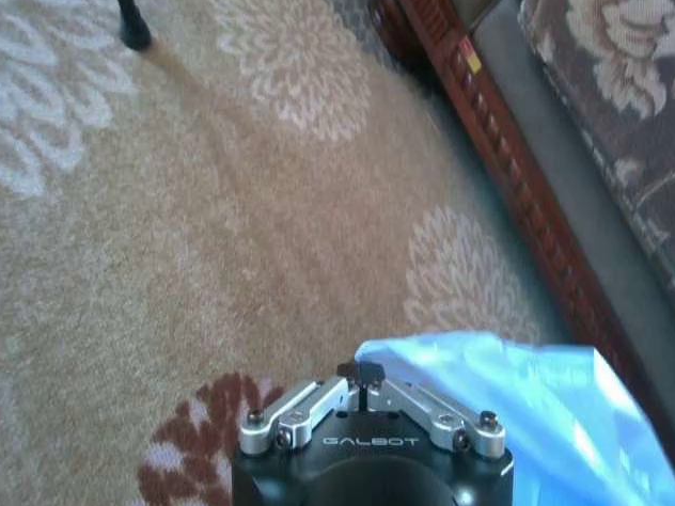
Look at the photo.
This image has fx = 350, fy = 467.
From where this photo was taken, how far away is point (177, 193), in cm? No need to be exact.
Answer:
approx. 40 centimetres
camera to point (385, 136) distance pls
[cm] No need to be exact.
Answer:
approx. 70 centimetres
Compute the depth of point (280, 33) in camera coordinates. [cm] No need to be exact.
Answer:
approx. 61 centimetres
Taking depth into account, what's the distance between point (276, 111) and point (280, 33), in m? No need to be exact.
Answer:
approx. 0.14 metres
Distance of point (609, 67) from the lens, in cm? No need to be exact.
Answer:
approx. 51 centimetres
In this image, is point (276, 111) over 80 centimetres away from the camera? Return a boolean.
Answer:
false
